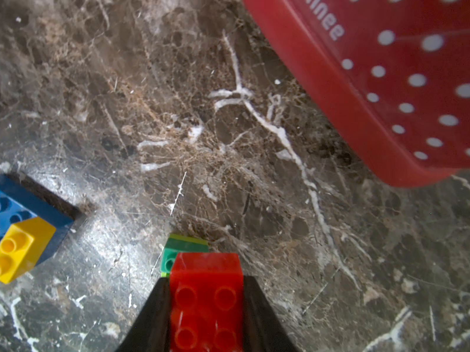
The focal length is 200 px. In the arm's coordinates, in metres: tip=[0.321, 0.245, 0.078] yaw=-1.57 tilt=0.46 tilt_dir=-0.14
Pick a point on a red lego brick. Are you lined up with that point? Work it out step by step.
Red lego brick: at (206, 298)
Spot straight below the gripper: (208, 287)
Offset right in the picture ≈ -0.001 m
Offset up in the picture ≈ 0.002 m
Picture right, in the arm's axes = (cos(yaw), sin(yaw)) = (cos(-1.57), sin(-1.57)) = (0.001, -1.000)
Picture up, in the arm's axes = (-sin(yaw), cos(yaw)) = (1.000, 0.001)
Move = offset right * picture right + offset up * picture up = -0.001 * (0.001, -1.000) + 0.002 * (1.000, 0.001) = (0.002, 0.001) m
Goal = tip + move = (0.321, 0.245) + (0.002, 0.001) = (0.323, 0.246) m
Length of the move = sqrt(0.002^2 + 0.001^2) = 0.002 m
Lined up (within 0.02 m)? 0.002 < 0.02, so yes
